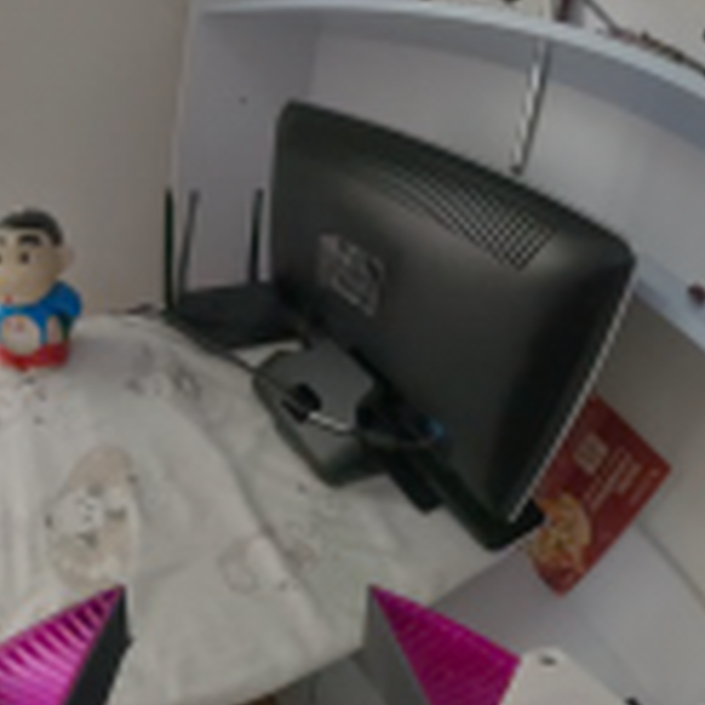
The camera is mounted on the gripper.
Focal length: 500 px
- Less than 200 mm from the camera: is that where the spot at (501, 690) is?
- Yes
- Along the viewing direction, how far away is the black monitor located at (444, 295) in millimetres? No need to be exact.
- 472 mm
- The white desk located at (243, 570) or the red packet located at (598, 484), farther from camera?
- The red packet
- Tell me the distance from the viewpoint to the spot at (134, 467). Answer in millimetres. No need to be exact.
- 526 mm
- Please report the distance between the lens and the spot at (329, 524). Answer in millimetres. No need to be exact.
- 547 mm
